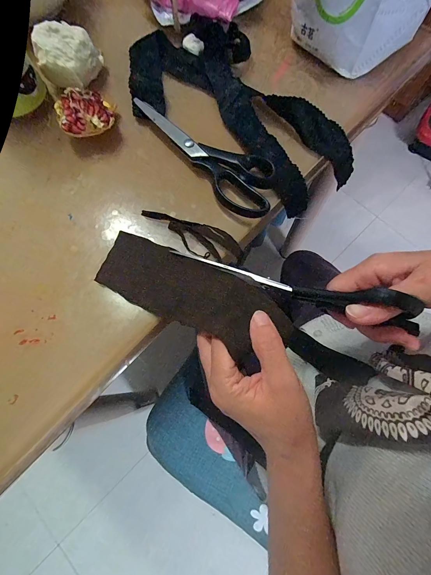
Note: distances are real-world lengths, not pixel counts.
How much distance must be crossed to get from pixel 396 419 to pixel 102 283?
0.265 meters

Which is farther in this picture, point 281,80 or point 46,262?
point 281,80

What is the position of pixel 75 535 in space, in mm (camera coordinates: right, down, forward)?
(-442, 783, 872)

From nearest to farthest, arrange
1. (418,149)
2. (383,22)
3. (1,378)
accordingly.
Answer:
1. (1,378)
2. (383,22)
3. (418,149)

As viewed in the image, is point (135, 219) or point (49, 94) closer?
point (135, 219)

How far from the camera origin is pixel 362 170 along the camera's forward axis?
1257mm

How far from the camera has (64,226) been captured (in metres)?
0.296

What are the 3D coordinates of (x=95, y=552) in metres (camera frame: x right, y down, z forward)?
(-0.379, 0.838, 0.874)

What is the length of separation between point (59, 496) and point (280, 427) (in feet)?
3.566

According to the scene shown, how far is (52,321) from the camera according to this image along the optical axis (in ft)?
0.868

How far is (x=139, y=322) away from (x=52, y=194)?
180 mm

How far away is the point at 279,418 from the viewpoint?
0.191m

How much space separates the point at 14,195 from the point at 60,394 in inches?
8.78

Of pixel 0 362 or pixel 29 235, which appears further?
pixel 29 235

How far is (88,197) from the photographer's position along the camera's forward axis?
308mm

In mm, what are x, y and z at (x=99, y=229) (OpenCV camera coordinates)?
(-124, -62, 294)

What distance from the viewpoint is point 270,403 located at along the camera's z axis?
19.2 centimetres

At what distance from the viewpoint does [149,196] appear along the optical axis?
0.306 metres

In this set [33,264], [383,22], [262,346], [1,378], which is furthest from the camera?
[383,22]

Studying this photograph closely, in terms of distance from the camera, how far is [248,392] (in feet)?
0.650

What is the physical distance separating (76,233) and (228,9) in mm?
360

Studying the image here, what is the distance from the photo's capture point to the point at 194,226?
0.292m

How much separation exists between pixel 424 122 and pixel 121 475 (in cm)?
191.5
